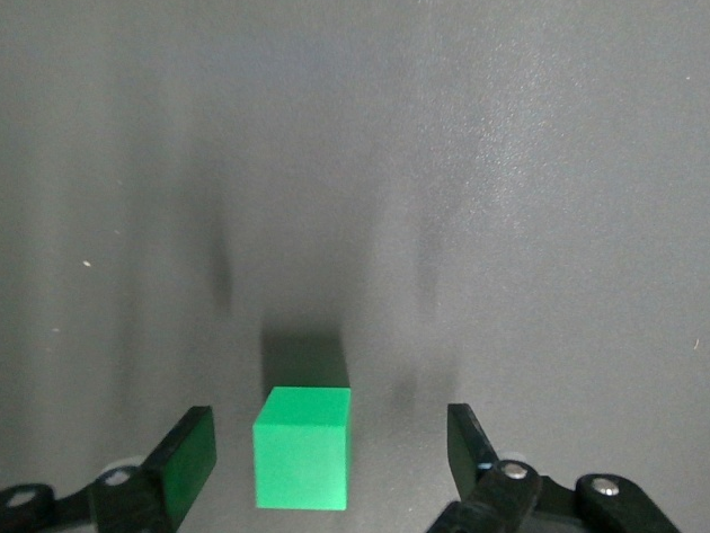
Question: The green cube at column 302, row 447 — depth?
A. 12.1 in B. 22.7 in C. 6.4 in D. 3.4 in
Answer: C

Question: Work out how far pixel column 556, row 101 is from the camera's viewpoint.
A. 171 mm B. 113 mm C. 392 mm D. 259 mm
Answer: A

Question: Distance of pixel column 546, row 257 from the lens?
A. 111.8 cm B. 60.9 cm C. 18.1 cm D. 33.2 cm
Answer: C

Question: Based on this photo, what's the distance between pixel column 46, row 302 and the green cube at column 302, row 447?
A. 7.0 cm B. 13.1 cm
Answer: B

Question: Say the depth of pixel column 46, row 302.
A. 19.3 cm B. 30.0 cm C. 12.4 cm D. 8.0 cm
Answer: A

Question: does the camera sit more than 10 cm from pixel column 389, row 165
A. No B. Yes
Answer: B

